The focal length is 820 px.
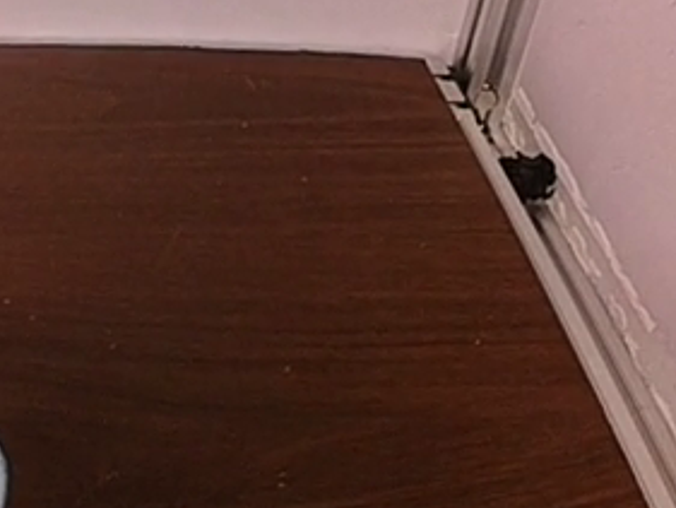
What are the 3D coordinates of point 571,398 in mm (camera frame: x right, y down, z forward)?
(80, 50, 270)

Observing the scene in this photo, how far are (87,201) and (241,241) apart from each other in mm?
63

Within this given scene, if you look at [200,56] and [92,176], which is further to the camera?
[200,56]

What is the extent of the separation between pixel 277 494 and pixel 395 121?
0.694ft

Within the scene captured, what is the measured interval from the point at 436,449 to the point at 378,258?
8.7 cm

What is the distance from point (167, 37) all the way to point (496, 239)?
0.756ft

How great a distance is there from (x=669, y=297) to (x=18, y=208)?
27.0cm

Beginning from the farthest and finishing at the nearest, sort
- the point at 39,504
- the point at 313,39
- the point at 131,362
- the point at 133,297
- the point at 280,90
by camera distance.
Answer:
the point at 313,39 → the point at 280,90 → the point at 133,297 → the point at 131,362 → the point at 39,504

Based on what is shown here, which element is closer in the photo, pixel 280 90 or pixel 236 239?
pixel 236 239

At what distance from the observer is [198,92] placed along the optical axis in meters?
0.377

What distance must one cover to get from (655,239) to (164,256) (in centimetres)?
21.0

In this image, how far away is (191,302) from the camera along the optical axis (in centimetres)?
27.6

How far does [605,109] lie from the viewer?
15.01 inches

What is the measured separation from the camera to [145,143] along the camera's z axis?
34.0 cm

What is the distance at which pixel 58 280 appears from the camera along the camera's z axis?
27.2 cm

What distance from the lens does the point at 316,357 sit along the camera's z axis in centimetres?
26.7

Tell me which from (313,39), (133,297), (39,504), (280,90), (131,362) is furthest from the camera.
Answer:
(313,39)

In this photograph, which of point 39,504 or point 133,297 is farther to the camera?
point 133,297

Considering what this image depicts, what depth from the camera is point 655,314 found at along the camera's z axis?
0.341 metres

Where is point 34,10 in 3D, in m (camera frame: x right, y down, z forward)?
(-0.168, -0.133, 0.417)

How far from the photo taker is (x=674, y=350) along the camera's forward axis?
327 mm

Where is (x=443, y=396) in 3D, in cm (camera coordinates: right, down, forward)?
(3.4, 4.6, 26.2)

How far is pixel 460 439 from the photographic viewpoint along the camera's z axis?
25.0 centimetres
